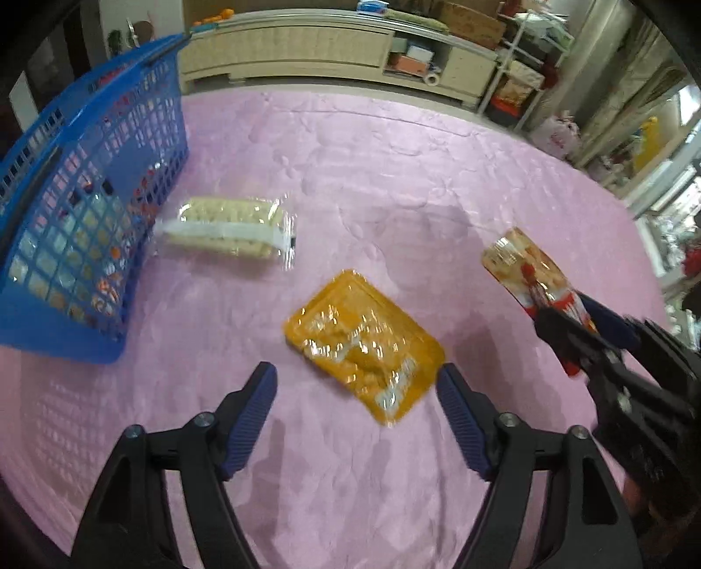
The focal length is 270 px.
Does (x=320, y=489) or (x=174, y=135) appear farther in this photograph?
(x=174, y=135)

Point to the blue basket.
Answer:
[88, 210]

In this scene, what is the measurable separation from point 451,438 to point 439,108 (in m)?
1.411

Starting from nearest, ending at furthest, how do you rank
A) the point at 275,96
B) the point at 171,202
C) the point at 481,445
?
1. the point at 481,445
2. the point at 171,202
3. the point at 275,96

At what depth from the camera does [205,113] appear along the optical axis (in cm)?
23.5

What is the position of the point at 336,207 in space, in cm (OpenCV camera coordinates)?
(-1.4, -6.7, 20.2)

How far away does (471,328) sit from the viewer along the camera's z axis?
0.183 m

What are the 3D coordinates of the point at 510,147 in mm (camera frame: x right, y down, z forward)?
(219, -207, 292)

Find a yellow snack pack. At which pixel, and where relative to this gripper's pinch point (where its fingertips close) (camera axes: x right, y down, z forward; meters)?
(362, 346), offset (0.005, -0.004, 0.026)

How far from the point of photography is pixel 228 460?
6.1 cm

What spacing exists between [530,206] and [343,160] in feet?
0.724

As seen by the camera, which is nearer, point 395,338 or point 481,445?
point 481,445

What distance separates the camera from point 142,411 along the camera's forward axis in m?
0.123

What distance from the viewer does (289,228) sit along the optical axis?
0.588ft

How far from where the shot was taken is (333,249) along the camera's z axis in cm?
18.8

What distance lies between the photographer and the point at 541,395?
171 millimetres

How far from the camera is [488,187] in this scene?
0.821 feet

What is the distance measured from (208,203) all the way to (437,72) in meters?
1.413

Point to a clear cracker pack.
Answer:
(228, 230)

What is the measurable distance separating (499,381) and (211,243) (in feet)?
0.745
